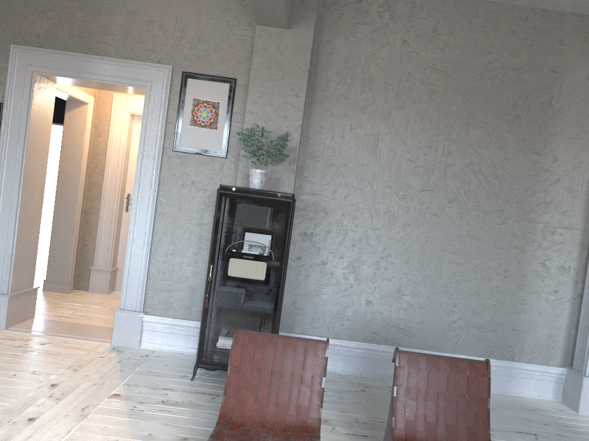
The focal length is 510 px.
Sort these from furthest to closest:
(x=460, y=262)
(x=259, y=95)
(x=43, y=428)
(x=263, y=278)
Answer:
(x=460, y=262) → (x=259, y=95) → (x=263, y=278) → (x=43, y=428)

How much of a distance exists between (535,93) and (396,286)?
203 centimetres

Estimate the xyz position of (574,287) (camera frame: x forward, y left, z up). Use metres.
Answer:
(4.39, -2.23, -0.58)

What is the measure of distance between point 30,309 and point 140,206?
152 centimetres

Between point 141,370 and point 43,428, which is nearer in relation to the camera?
point 43,428

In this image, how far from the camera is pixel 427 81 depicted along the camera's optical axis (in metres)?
4.32

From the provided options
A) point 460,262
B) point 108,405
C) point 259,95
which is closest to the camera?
point 108,405

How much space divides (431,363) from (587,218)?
2548 millimetres

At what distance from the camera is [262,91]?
410cm

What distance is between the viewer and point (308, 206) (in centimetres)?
434

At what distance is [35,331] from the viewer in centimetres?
438

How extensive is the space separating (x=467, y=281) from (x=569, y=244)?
0.94m

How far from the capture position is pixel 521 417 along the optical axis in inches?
153

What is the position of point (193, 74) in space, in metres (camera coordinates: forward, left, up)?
(4.28, 1.03, 1.23)

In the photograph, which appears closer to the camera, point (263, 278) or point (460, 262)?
point (263, 278)

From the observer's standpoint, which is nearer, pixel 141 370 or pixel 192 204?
pixel 141 370

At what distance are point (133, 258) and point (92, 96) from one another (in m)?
2.65

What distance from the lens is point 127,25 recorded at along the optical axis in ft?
14.0

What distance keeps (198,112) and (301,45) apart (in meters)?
1.03

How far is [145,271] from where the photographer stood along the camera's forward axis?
4318 millimetres

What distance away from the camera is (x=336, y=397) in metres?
3.81

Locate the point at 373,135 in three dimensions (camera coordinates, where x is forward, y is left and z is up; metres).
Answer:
(4.33, -0.48, 0.73)

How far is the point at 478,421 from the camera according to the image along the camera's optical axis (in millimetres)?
2579
